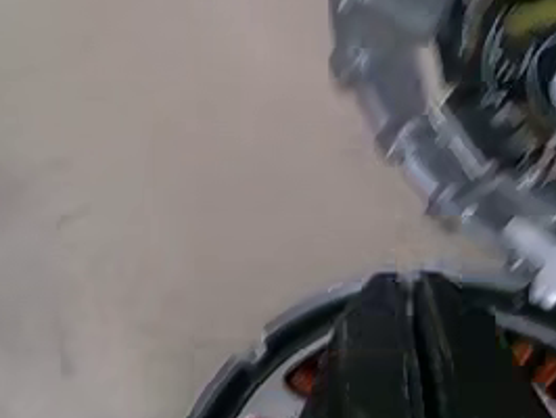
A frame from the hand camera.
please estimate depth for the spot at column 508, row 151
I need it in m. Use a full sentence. Relative to the camera, the spot at column 508, row 151 sits at a depth of 0.117 m.
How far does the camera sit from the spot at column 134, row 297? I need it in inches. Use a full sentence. The camera is separated from the spot at column 134, row 297 by 8.0 in.
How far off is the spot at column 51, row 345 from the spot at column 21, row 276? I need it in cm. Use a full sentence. A straight line from the spot at column 21, row 276 to the spot at column 51, row 345 would be 2.4 cm long.
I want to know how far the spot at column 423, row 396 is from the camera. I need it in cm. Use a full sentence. The spot at column 423, row 396 is at a depth of 7.6 cm.
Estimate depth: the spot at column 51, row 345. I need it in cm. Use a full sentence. The camera is separated from the spot at column 51, row 345 by 19.8 cm.
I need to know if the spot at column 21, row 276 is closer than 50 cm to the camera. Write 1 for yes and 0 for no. 1
